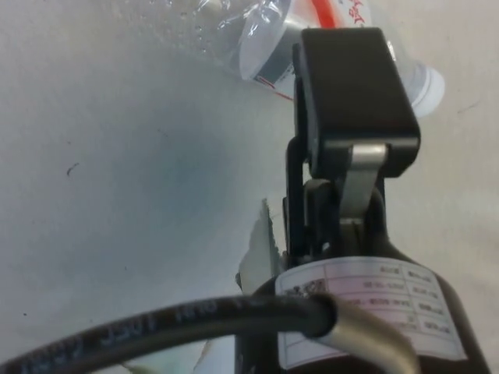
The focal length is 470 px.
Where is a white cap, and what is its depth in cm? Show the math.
Location: (429, 100)
Edge pixels: (420, 116), (439, 73)
Apparent size = √((439 - 420)² + (116 - 73)²) = 47 px
Physical size ≈ 2.8 cm
Depth = focal length · physical size / apparent size = 470 · 2.8 / 47 = 28.0 cm
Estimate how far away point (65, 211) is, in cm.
39.4
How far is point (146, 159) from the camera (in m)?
0.363
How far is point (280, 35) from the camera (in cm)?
23.4
